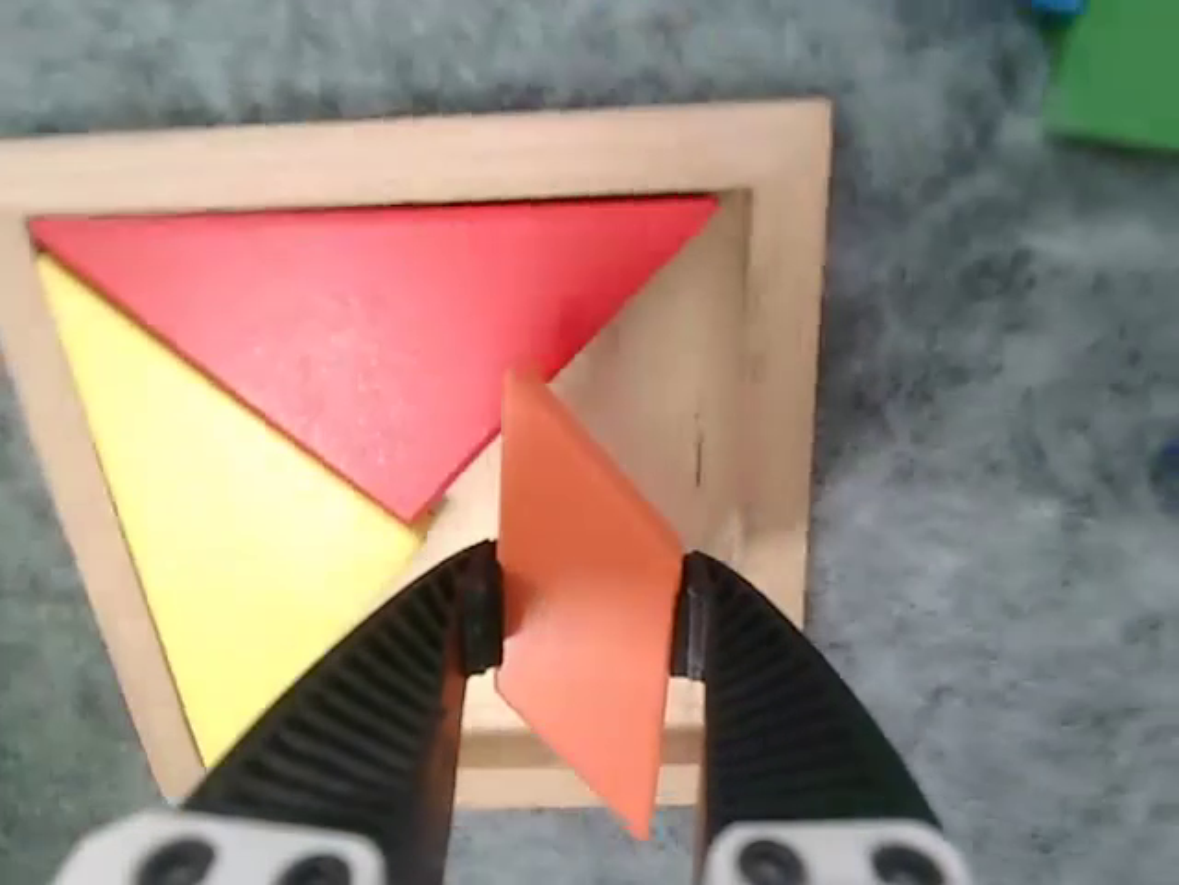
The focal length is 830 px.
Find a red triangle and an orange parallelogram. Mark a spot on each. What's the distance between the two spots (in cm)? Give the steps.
Red triangle: pixel (350, 314), depth ≈ 12.2 cm
Orange parallelogram: pixel (560, 483), depth ≈ 11.0 cm
Offset across the image ≈ 4.0 cm
Depth offset = 12.2 - 11.0 = 1.2 cm
Straight-line distance = √(offset across the image² + depth offset²) = √(4.0² + 1.2²) = 4.2 cm
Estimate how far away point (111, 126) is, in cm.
11.8
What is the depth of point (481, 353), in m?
0.123
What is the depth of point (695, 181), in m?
0.112
